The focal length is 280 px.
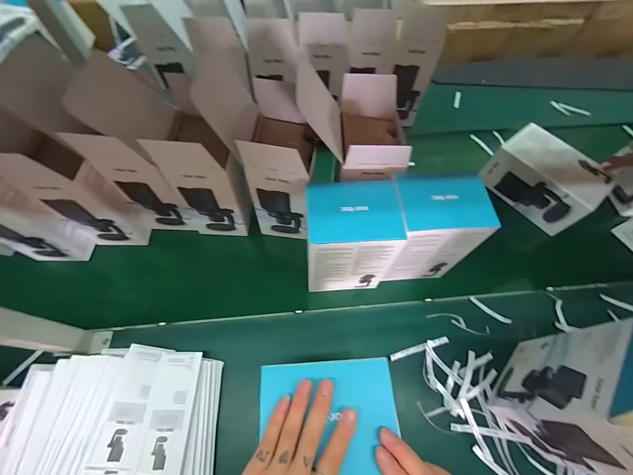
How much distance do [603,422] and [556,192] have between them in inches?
19.54

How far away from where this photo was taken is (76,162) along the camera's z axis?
459 millimetres

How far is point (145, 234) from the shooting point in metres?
0.644

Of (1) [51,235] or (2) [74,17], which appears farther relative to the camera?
(2) [74,17]

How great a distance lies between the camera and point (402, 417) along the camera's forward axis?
499 millimetres

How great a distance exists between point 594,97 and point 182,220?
1698mm

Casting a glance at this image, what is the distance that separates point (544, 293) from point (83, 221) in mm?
1008

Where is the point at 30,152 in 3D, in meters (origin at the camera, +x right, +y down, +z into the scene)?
(-0.488, -0.145, 0.477)

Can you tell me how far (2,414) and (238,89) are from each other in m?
0.746

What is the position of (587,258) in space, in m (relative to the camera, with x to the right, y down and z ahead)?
(0.669, 0.053, 0.689)

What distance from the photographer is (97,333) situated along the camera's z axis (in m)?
0.549

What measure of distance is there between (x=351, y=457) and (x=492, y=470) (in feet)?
1.170

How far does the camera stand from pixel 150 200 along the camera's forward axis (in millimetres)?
569

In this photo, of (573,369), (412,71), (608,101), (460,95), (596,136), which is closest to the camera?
(573,369)

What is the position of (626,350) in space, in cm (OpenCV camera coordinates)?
(37.7, 13.7, 34.0)

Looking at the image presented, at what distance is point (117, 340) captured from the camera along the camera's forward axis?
21.78 inches

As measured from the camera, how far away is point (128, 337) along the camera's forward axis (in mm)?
558

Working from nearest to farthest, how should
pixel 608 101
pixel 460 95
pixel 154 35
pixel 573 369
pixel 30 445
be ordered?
1. pixel 573 369
2. pixel 30 445
3. pixel 154 35
4. pixel 460 95
5. pixel 608 101

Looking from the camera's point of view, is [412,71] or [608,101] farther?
[608,101]

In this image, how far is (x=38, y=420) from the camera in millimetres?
445

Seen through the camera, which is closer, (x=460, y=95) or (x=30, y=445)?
(x=30, y=445)

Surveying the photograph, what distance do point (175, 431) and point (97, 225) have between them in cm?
41.5

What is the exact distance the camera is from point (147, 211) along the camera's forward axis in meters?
0.624
